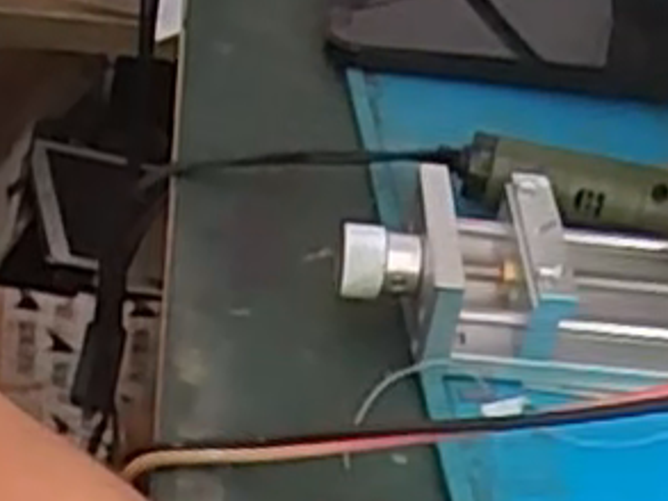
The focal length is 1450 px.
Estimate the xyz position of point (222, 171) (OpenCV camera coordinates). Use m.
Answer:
(-0.036, -0.025, 0.462)

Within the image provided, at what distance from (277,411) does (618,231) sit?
0.415 ft

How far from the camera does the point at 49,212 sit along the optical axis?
132.0 centimetres

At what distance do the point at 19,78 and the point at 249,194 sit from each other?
1046mm

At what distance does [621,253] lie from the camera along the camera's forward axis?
0.43 metres

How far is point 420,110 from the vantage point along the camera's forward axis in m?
0.52

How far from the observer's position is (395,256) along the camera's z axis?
0.41 m

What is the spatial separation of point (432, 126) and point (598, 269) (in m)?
0.11

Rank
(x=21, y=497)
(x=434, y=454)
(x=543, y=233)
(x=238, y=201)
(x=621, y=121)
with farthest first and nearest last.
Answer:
(x=621, y=121)
(x=238, y=201)
(x=543, y=233)
(x=434, y=454)
(x=21, y=497)

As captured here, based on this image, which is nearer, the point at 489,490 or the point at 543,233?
the point at 489,490

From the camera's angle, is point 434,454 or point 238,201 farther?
point 238,201

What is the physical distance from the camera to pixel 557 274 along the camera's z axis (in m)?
0.39

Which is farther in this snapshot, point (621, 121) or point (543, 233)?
point (621, 121)

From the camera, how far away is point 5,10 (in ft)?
3.21

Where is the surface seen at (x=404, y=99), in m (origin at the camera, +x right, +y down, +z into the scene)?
(0.025, -0.054, 0.515)

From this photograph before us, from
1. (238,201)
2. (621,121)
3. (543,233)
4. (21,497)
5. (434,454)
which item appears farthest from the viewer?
(621,121)

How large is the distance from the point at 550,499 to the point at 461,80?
7.77 inches

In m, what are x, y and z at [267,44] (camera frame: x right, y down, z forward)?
(-0.025, -0.076, 0.535)

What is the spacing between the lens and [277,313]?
41.3cm

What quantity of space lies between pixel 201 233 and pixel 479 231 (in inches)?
3.26

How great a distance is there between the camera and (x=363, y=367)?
0.40m

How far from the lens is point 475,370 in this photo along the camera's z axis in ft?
1.31

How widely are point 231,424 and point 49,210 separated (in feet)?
3.25
